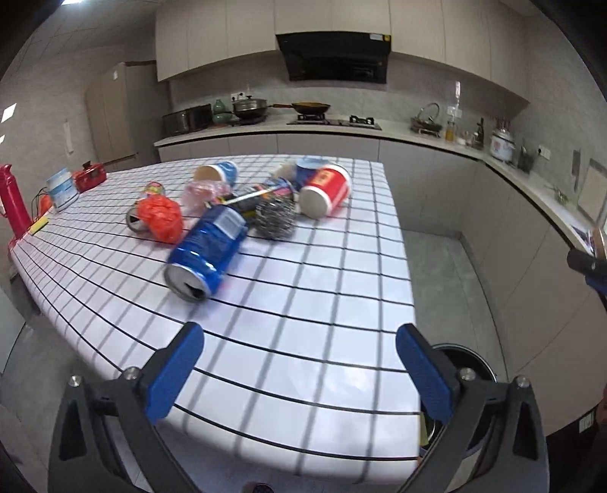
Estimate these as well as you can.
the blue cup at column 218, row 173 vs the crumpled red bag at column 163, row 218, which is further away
The more distant is the blue cup.
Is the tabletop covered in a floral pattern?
No, it is not.
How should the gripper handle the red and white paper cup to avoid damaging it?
Grip it gently to avoid crushing.
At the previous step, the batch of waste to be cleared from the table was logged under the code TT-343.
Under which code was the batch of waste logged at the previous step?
TT-343
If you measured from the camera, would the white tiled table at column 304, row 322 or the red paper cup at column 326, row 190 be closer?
Looks like the white tiled table.
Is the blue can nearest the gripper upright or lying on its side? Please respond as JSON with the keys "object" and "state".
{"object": "blue can", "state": "lying on its side"}
